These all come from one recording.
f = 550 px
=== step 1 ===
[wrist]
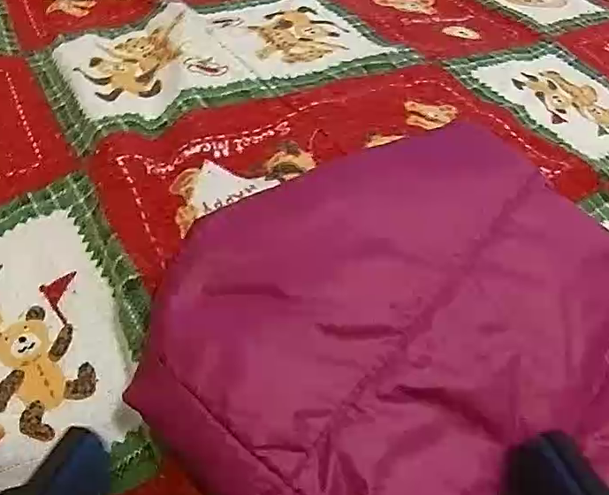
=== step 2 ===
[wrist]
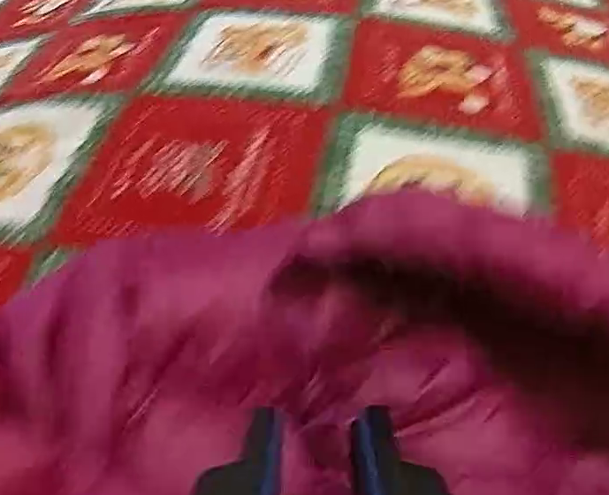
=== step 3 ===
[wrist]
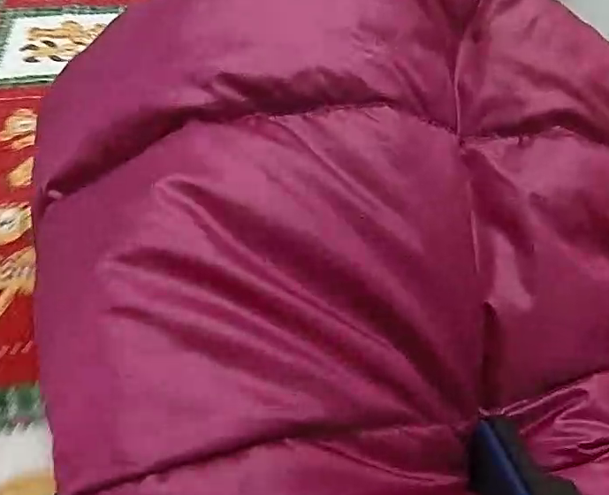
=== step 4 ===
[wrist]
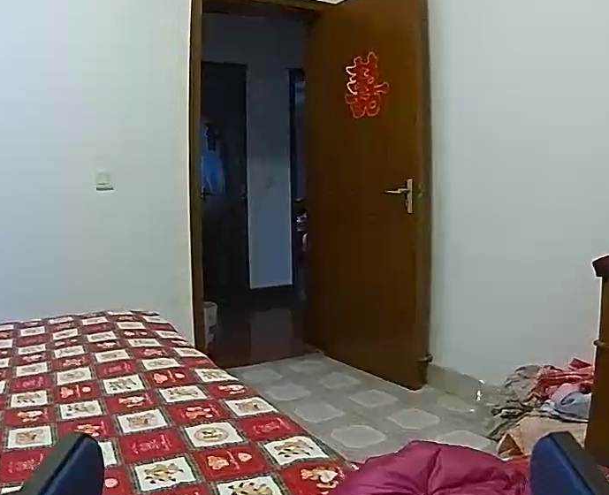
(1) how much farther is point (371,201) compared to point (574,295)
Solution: 87.4cm
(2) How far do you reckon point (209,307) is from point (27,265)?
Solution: 108.3cm
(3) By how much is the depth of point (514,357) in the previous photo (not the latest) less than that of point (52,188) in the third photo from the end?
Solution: 7.7cm
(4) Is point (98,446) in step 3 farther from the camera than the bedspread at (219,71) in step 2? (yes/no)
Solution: No
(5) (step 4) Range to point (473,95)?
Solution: 214.6cm
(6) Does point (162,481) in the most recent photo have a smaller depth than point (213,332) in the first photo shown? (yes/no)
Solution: No
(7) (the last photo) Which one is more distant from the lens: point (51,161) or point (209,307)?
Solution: Point (209,307)
